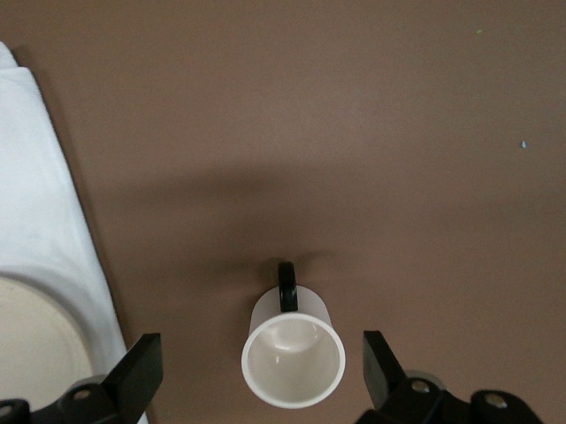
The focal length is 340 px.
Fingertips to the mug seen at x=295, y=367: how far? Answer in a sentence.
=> Measured from the fingertips, the mug seen at x=295, y=367 is 23.6 centimetres away.
